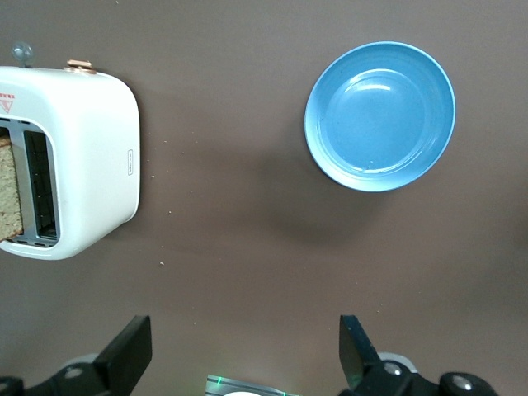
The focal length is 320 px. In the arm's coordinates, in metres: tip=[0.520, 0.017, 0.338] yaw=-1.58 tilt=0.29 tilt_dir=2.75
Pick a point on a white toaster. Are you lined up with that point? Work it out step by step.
White toaster: at (83, 157)
Spot straight below the gripper: (284, 163)
Gap right in the image ≈ -0.220 m
Gap up in the image ≈ 0.041 m
Image right, in the arm's axes = (cos(yaw), sin(yaw)) = (cos(-1.58), sin(-1.58)) = (-0.009, -1.000)
Image up, in the arm's axes = (-sin(yaw), cos(yaw)) = (1.000, -0.009)
Move = gap right × image right + gap up × image up = -0.220 × (-0.009, -1.000) + 0.041 × (1.000, -0.009) = (0.043, 0.220) m
Target = tip + move = (0.520, 0.017) + (0.043, 0.220) = (0.563, 0.237) m
Distance to move = √(0.043² + 0.220²) = 0.224 m
Lined up (within 0.02 m)? 0.224 ≥ 0.02, so no
